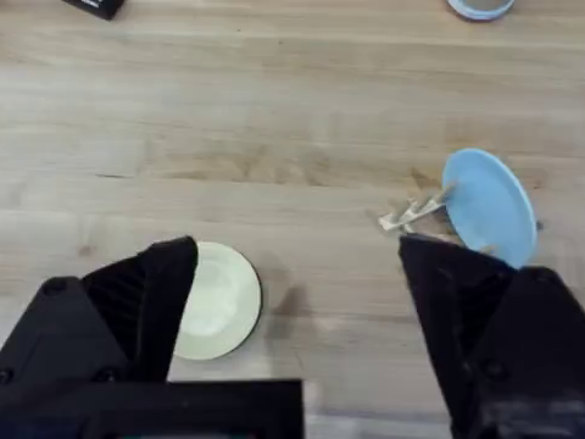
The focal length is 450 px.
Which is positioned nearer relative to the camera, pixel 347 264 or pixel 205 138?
pixel 347 264

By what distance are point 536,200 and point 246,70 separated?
0.35 metres

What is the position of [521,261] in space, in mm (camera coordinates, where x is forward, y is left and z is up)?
(364, -187, -34)

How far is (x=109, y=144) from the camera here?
499mm

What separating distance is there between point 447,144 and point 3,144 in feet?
1.63

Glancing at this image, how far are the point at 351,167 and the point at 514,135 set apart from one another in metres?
0.18

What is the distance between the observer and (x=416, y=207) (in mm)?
446

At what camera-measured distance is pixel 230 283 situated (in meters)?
0.45

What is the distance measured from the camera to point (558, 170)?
0.47 m

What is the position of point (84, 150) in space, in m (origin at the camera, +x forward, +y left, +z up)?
(0.499, 0.232, 0.077)

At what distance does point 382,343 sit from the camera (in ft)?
1.41

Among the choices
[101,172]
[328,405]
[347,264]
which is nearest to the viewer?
[328,405]

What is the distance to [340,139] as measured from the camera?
489 millimetres

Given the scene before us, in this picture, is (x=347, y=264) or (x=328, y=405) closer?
(x=328, y=405)

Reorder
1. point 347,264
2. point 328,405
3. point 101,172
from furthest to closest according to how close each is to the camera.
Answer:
1. point 101,172
2. point 347,264
3. point 328,405

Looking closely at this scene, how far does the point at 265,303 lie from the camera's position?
0.45 m

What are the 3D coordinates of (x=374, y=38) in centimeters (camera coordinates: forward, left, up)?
(52.3, -9.7, 21.4)

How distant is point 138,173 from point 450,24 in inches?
15.76

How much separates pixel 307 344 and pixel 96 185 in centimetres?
28.2

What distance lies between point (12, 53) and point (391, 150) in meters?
0.47

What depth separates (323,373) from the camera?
16.75 inches

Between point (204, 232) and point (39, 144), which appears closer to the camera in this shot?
point (204, 232)

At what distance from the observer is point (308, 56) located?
0.52 m
